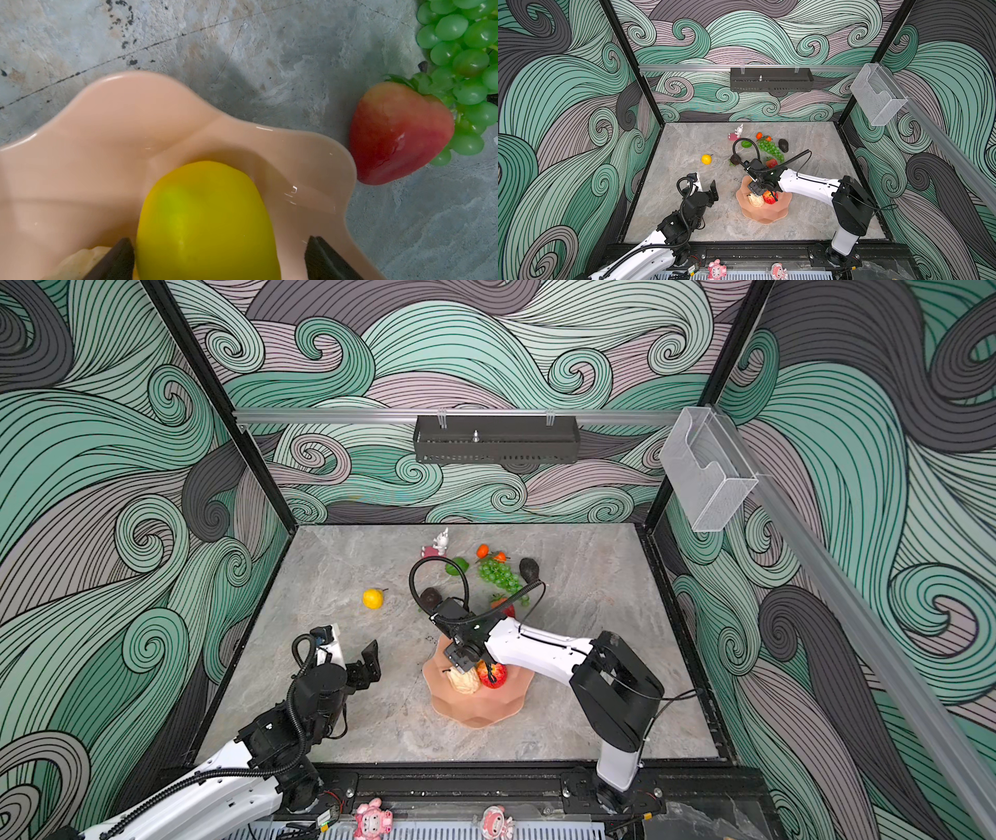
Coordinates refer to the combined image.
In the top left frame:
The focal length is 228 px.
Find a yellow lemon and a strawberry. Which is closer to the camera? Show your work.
Yellow lemon: at (202, 236), depth ≈ 9.0 cm
Strawberry: at (395, 134), depth ≈ 14.8 cm
Compare the depths: 9.0 < 14.8
Closer: yellow lemon
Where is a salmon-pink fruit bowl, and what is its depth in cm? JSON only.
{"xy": [61, 166], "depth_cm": 10.0}
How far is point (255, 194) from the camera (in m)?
0.11
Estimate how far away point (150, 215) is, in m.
0.10
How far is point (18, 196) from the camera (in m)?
0.10
